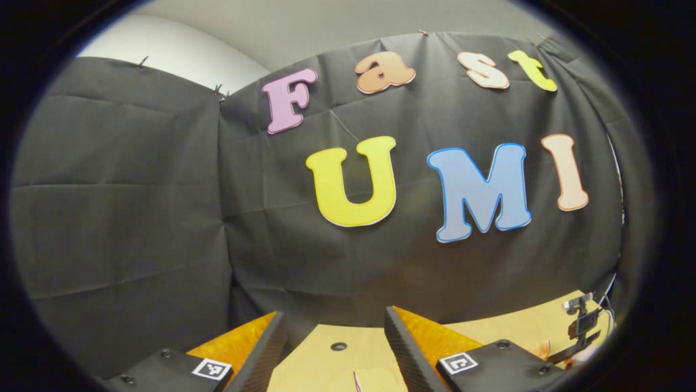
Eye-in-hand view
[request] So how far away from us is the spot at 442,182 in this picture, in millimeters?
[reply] 671 mm.
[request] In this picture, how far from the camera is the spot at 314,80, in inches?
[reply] 37.8 in.
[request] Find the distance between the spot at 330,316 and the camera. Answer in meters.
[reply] 0.754 m.
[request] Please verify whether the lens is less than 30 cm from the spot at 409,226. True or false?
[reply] False.
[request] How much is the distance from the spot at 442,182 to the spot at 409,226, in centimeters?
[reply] 20.2 cm.
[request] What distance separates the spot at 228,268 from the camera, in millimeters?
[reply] 902 mm.
